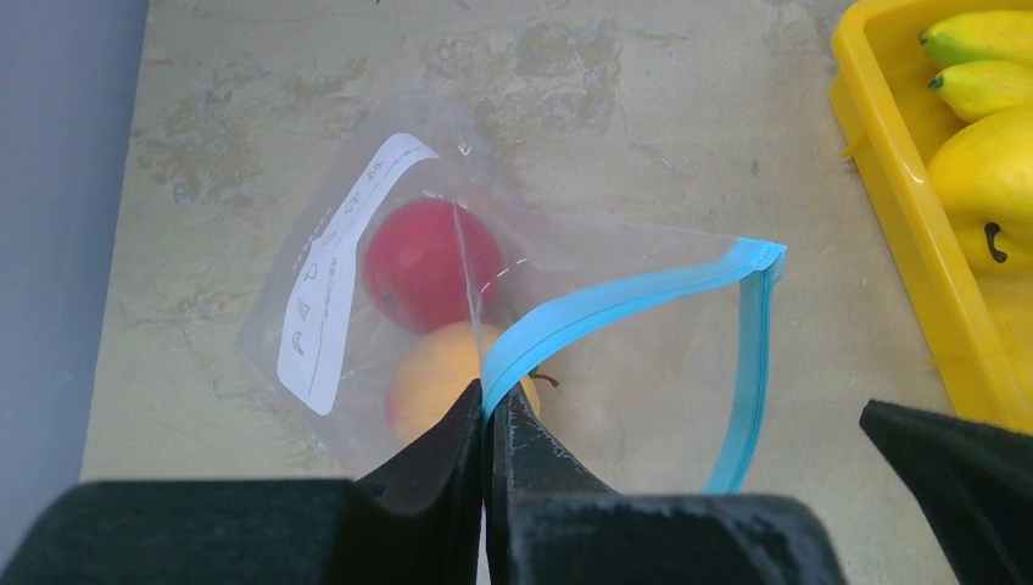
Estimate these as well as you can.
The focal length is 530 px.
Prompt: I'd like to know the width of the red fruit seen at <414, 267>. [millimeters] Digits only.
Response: 77

